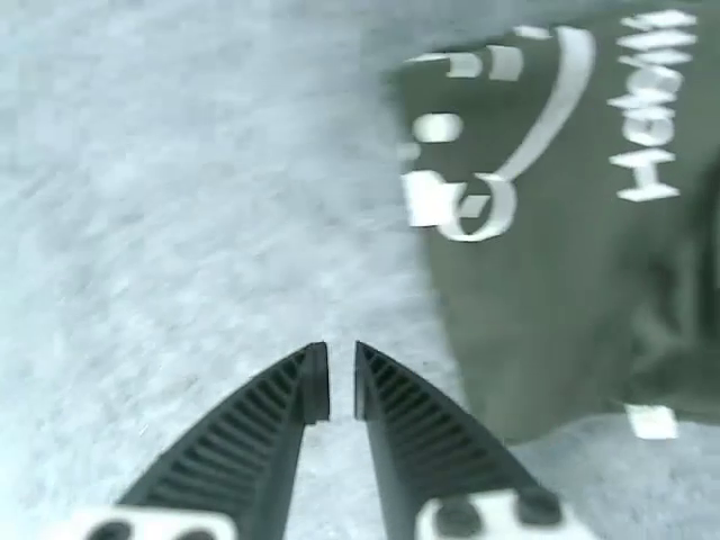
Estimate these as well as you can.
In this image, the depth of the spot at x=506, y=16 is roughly 8 inches.
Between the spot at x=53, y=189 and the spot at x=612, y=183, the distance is 9 inches.
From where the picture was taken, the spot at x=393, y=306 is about 9 inches away.
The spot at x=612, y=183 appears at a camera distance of 8 inches.
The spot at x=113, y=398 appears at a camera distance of 9 inches.
